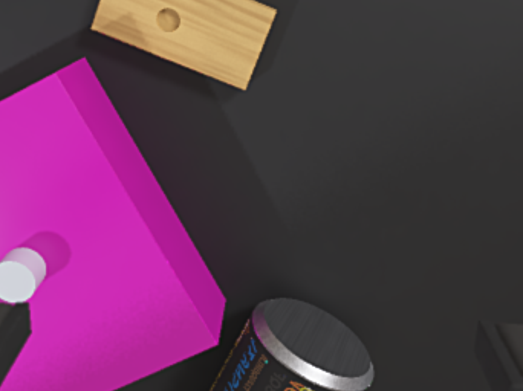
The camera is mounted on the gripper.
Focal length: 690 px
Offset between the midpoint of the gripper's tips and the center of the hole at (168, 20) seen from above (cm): 6.0 centimetres
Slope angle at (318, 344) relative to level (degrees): 90°
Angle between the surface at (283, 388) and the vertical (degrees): 71°
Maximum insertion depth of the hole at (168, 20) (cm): 0.4 centimetres
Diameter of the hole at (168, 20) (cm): 1.1 centimetres
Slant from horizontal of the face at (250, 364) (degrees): 56°
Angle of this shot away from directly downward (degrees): 20°
